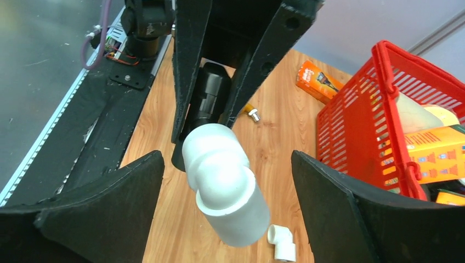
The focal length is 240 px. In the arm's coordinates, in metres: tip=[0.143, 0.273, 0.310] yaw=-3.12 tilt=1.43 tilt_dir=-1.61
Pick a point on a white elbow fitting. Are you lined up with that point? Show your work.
White elbow fitting: at (279, 238)
Going straight down, the gripper lands at: (220, 158)
Gap right in the picture ≈ 0.216 m
Gap up in the picture ≈ -0.012 m
Picture right, in the arm's axes = (cos(yaw), sin(yaw)) = (cos(-3.12), sin(-3.12)) = (-1.000, -0.022)
Picture up, in the arm's axes = (-sin(yaw), cos(yaw)) = (0.022, -1.000)
Move = gap right × picture right + gap up × picture up = 0.216 × (-1.000, -0.022) + (-0.012) × (0.022, -1.000) = (-0.216, 0.007) m
New position = tip + move = (0.143, 0.273) + (-0.216, 0.007) = (-0.073, 0.280) m
Distance to move = √((-0.216)² + 0.007²) = 0.216 m
Lined up (within 0.02 m)? 0.216 ≥ 0.02, so no
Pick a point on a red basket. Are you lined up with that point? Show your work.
Red basket: at (357, 120)
Going straight down, the gripper lands at: (220, 158)
Gap right in the picture ≈ 0.338 m
Gap up in the picture ≈ 0.195 m
Picture right, in the arm's axes = (cos(yaw), sin(yaw)) = (cos(-3.12), sin(-3.12)) = (-1.000, -0.022)
Picture up, in the arm's axes = (-sin(yaw), cos(yaw)) = (0.022, -1.000)
Move = gap right × picture right + gap up × picture up = 0.338 × (-1.000, -0.022) + 0.195 × (0.022, -1.000) = (-0.334, -0.202) m
New position = tip + move = (0.143, 0.273) + (-0.334, -0.202) = (-0.191, 0.071) m
Distance to move = √((-0.334)² + (-0.202)²) = 0.390 m
Lined up (within 0.02 m)? 0.390 ≥ 0.02, so no
